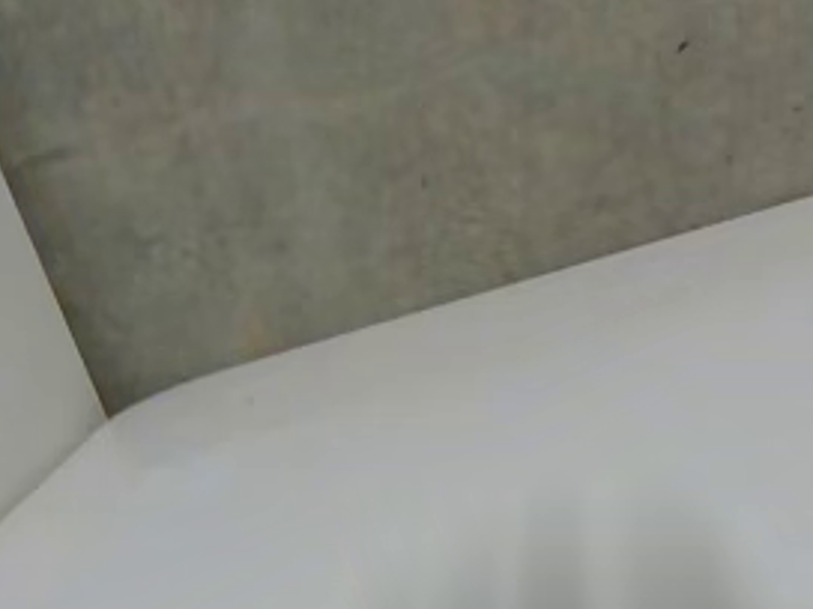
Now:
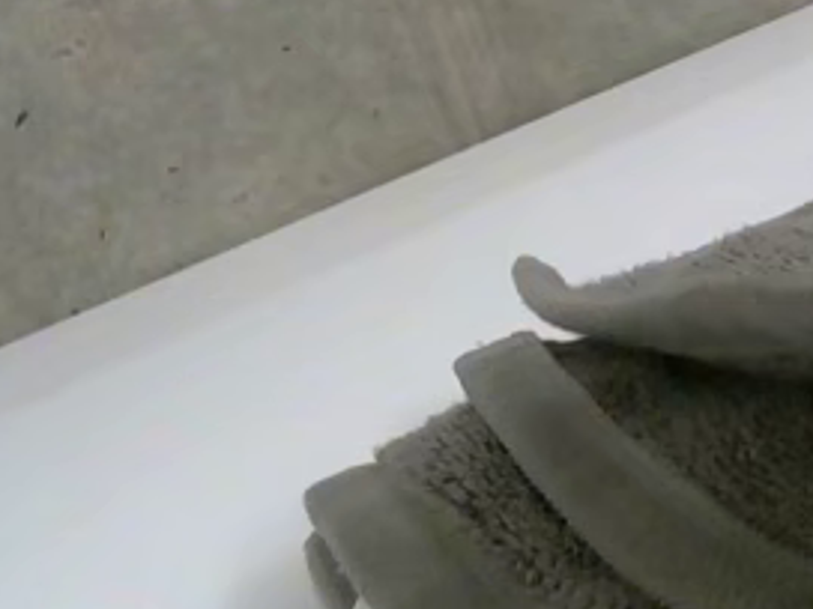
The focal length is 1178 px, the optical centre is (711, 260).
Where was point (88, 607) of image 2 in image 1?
out of view
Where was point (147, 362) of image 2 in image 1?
[803, 283]
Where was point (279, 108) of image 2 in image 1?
out of view
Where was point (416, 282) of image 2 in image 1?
out of view
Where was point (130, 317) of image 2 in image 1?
[757, 239]
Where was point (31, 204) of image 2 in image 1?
[678, 124]
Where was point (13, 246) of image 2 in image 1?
[657, 160]
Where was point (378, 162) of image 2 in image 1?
out of view
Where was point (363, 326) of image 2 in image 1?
out of view
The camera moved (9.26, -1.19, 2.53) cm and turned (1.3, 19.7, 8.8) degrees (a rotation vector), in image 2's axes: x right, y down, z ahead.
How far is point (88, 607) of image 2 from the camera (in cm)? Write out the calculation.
Same point in image 1: out of view, so can't triangulate
Depth ≈ 27.4 cm
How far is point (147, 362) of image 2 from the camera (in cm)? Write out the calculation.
Same point in image 1: (803, 283)
Lens distortion: small
Without the rotation = (803, 283) rotated by (-1.3, -19.7, -8.8) degrees = (396, 328)
Shift in x = 396 − 147 = 249 px
Pixels from centre = 396 − 711 = -315 px
Depth = (focal length × move right − pixels from centre × move ahead) / shift = (1178 × 9.26 − (-315) × 2.53) / 249 = (10908.28 − (-796.95)) / 249 = 11705.23 / 249 = 47.0 cm
